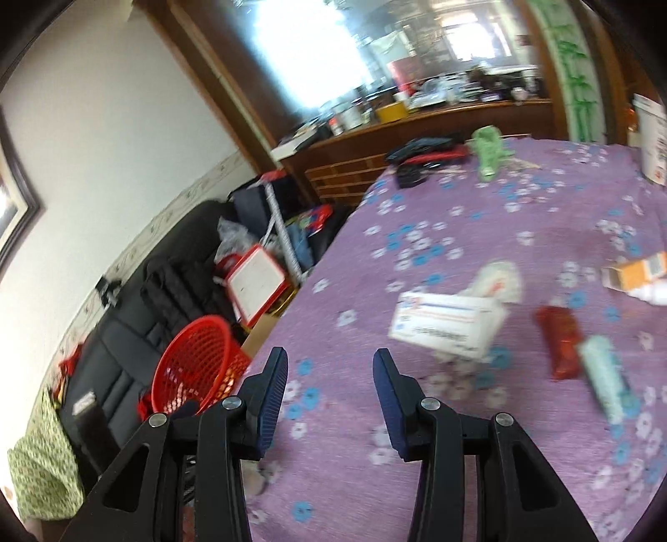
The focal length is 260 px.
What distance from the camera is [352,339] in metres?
0.298

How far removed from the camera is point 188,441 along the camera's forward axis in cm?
6.0

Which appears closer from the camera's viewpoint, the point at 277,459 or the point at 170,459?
the point at 170,459

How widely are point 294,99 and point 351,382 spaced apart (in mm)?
1347

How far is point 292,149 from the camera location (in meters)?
0.998

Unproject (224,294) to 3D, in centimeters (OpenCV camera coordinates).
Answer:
(-41.1, 2.3, 95.3)

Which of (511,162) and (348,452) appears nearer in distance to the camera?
(348,452)

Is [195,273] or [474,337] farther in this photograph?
[195,273]

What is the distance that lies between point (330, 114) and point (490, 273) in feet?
3.218

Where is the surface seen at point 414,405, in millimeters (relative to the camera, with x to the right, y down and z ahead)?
(29, 39, 76)

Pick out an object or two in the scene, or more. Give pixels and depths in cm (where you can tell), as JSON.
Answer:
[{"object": "white medicine box", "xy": [448, 328], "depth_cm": 20.8}, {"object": "orange-and-white box", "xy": [637, 273]}, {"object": "red wrapper", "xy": [560, 341]}, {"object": "pale green tube", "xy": [605, 384]}, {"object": "green cloth", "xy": [489, 150], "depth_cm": 38.8}, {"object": "black sofa", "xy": [137, 333], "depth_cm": 93.0}]

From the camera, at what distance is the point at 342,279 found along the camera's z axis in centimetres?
38.1

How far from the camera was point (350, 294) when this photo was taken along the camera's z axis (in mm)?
353

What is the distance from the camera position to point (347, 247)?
43.6cm

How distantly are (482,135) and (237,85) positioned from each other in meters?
1.130

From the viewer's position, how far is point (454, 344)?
0.650 feet

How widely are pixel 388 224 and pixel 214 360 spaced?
430 mm

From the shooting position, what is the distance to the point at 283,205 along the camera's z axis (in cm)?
117.8
